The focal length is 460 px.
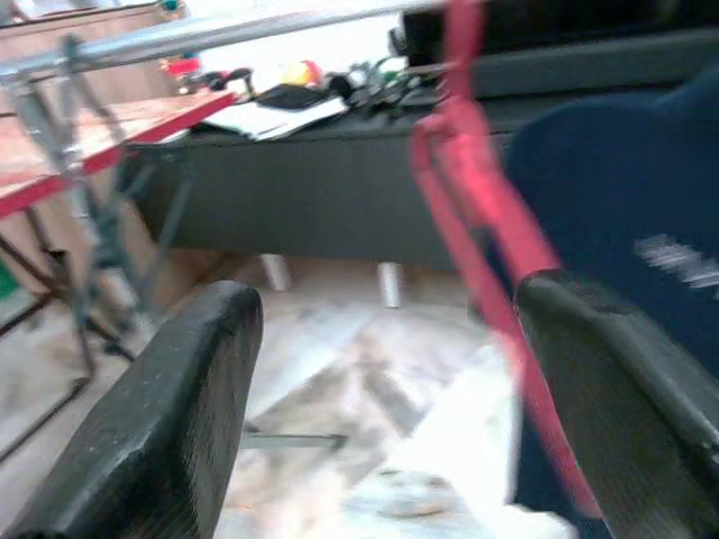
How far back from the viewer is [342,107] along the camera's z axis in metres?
1.042

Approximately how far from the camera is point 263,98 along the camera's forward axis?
1.099 metres

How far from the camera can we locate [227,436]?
0.075 m

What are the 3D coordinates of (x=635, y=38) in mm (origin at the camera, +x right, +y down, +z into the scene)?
(502, -427, 841)

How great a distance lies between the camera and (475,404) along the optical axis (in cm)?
101.8

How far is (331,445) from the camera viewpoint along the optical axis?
39.00 inches

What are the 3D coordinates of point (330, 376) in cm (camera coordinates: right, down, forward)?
(-8.4, 27.4, 115.8)

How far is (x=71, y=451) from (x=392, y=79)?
1175mm

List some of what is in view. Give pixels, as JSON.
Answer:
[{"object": "red hanger", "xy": [484, 213]}]

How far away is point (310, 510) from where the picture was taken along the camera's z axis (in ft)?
2.900

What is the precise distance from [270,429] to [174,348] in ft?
3.508

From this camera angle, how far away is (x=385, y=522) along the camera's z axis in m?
0.842

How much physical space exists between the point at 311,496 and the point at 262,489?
0.110 meters

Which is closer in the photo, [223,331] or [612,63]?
[223,331]

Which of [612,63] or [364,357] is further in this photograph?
[364,357]

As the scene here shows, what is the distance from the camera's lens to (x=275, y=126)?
1.011m

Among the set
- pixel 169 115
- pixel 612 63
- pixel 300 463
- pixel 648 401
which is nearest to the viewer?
pixel 648 401

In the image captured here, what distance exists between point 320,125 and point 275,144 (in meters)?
0.109
